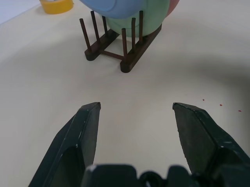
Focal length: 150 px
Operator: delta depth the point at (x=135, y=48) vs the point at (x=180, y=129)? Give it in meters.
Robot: about 0.24 m
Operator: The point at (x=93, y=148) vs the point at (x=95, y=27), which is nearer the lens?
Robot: the point at (x=93, y=148)
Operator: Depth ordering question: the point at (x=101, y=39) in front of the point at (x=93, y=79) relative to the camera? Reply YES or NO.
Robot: NO
